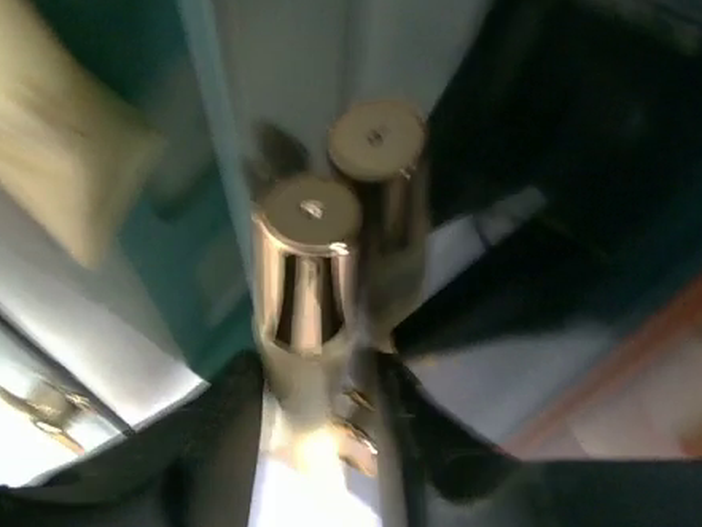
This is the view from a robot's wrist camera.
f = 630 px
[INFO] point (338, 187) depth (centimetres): 10.4
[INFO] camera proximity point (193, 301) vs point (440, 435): point (440, 435)
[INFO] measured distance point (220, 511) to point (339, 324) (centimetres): 3.9
